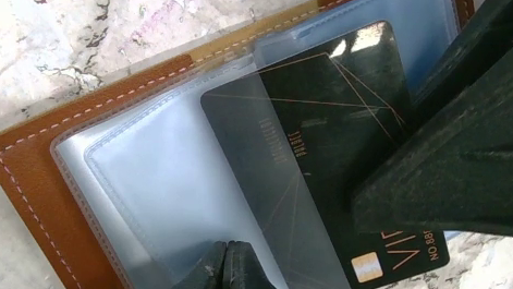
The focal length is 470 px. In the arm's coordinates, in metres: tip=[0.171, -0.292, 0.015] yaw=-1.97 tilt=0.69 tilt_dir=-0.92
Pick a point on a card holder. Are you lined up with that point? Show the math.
Card holder: pixel (29, 164)
Where the gripper would land if it went straight down: (220, 243)
Offset right in the picture ~ -0.054 m
Offset up in the picture ~ 0.033 m
Picture right, in the arm's axes = (cos(yaw), sin(yaw)) = (cos(-1.97), sin(-1.97)) = (-0.389, -0.921)
Picture up, in the arm's axes = (-sin(yaw), cos(yaw)) = (0.921, -0.389)
Move = offset right * picture right + offset up * picture up = -0.054 * (-0.389, -0.921) + 0.033 * (0.921, -0.389) = (0.051, 0.037) m
New position = tip + move = (0.171, -0.292) + (0.051, 0.037) = (0.222, -0.255) m
Distance to move = sqrt(0.051**2 + 0.037**2) = 0.063 m
Lined up (within 0.02 m)? 0.063 >= 0.02, so no
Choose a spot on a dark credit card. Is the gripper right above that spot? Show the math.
Dark credit card: pixel (312, 120)
Where the gripper would land if it went straight down: (220, 243)
Offset right in the picture ~ 0.022 m
Offset up in the picture ~ 0.042 m
Picture right, in the arm's axes = (cos(yaw), sin(yaw)) = (cos(-1.97), sin(-1.97)) = (-0.389, -0.921)
Picture up, in the arm's axes = (-sin(yaw), cos(yaw)) = (0.921, -0.389)
Move = offset right * picture right + offset up * picture up = 0.022 * (-0.389, -0.921) + 0.042 * (0.921, -0.389) = (0.030, -0.037) m
New position = tip + move = (0.171, -0.292) + (0.030, -0.037) = (0.201, -0.329) m
Distance to move = sqrt(0.030**2 + (-0.037)**2) = 0.048 m
Lined up (within 0.02 m)? 0.048 >= 0.02, so no
